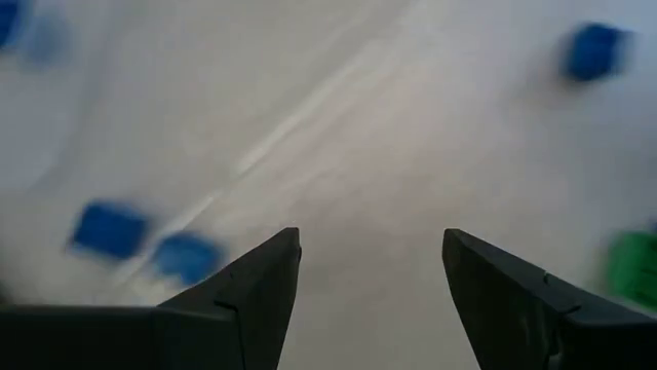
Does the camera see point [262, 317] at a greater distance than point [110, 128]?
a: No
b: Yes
a

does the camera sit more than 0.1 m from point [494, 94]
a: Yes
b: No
a

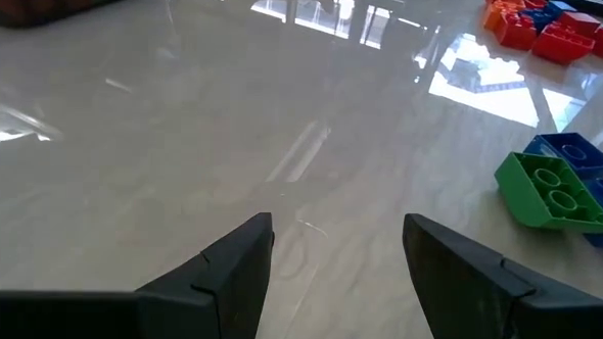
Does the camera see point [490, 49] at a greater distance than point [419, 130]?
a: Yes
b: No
a

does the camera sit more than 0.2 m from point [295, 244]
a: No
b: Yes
a

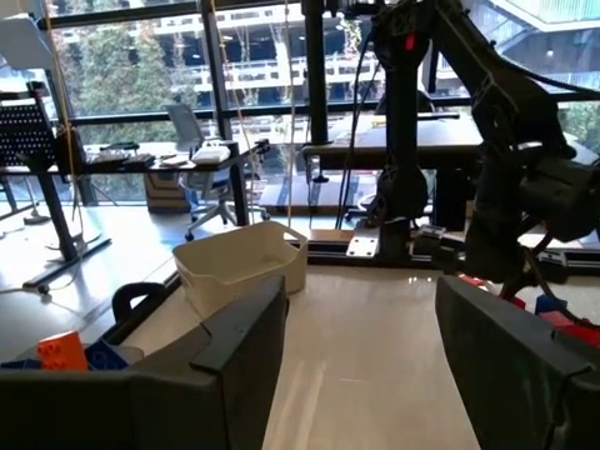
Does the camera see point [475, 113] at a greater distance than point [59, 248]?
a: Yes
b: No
b

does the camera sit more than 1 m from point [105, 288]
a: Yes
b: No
a

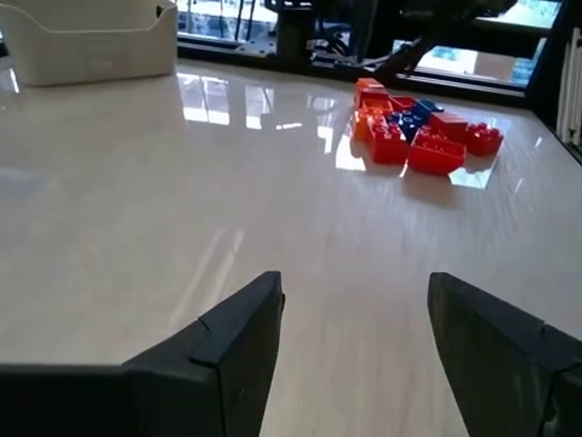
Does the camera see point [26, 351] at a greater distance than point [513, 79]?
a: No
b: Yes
a

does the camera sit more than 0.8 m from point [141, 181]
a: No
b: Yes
a

